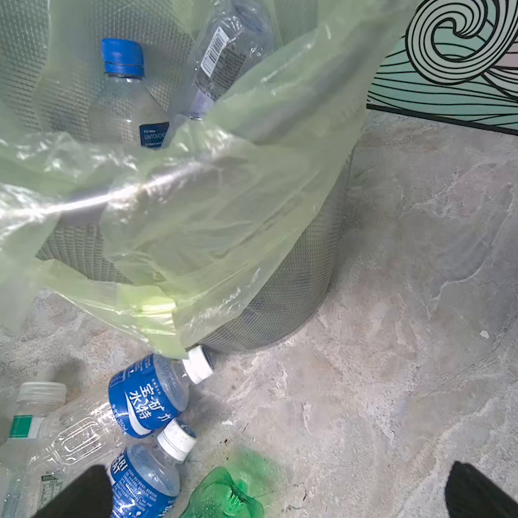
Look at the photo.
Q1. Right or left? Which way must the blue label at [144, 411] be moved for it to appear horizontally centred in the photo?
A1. right

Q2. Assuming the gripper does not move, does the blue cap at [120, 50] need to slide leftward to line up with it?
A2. nope

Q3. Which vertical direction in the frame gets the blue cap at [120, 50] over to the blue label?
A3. down

